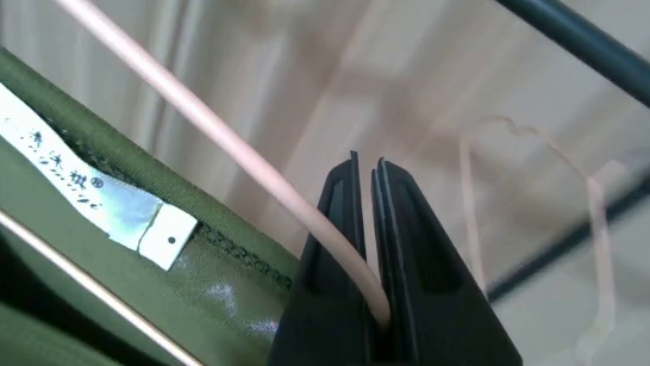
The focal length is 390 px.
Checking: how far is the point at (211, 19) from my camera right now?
62.6 cm.
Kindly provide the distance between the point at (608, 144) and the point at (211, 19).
61.1 cm.
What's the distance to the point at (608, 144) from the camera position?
49.4 cm.
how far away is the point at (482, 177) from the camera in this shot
60.3 cm.
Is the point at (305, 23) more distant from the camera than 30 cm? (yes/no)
Yes.
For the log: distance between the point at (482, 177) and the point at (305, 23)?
36.2 cm.
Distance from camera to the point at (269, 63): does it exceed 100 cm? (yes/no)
No.
